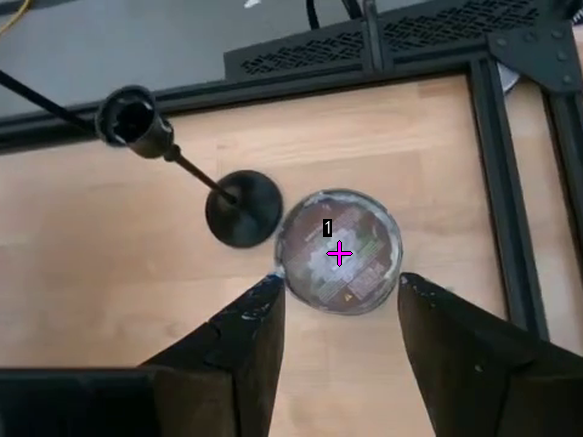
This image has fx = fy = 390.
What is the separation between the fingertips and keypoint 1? Estimated at 13.6 centimetres.
